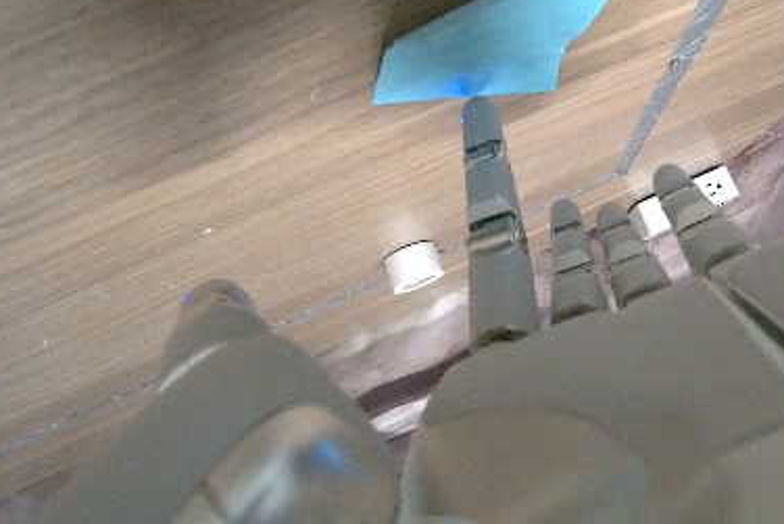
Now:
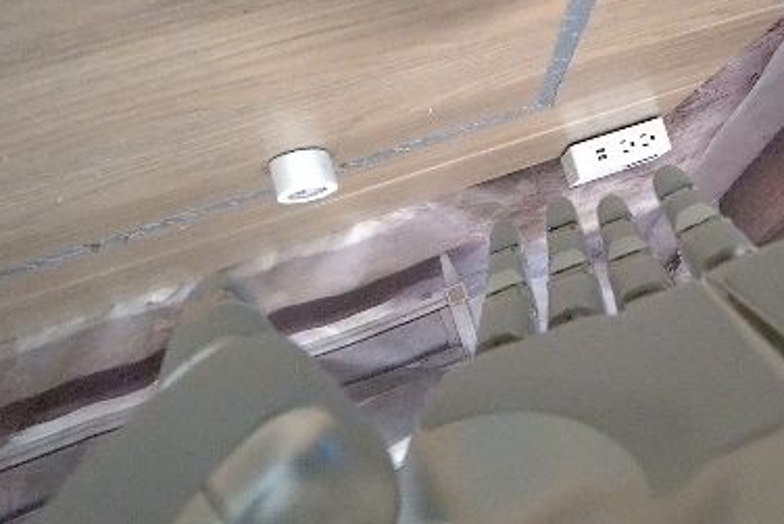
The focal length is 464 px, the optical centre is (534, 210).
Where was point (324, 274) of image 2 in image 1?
[414, 349]
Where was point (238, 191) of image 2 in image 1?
[355, 285]
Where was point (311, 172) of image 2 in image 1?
[421, 263]
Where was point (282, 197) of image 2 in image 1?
[398, 288]
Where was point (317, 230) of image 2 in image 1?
[406, 308]
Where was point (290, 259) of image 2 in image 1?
[381, 338]
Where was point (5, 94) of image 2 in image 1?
[218, 239]
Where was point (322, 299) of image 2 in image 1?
[413, 374]
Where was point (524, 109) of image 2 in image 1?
[601, 180]
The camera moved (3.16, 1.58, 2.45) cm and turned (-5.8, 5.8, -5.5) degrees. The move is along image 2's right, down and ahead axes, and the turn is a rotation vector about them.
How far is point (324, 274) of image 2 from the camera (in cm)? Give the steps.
Same point in image 1: (414, 349)
Lens distortion: small, but non-square pixels can throw off triangulation
Estimated depth ≈ 63.6 cm
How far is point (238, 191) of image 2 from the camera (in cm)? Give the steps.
Same point in image 1: (355, 285)
Lens distortion: small
Corrected for the turn = (355, 285) rotated by (5.8, -5.8, 5.5) degrees = (296, 219)
Shift in x = 296 − 238 = 58 px
Pixels from centre = 296 − 534 = -238 px
Depth = (focal length × move right − pixels from centre × move ahead) ÷ shift = (464 × 3.16 − (-238) × 2.45) ÷ 58 = (1466.24 − (-583.1)) ÷ 58 = 2049.34 ÷ 58 = 35.3 cm
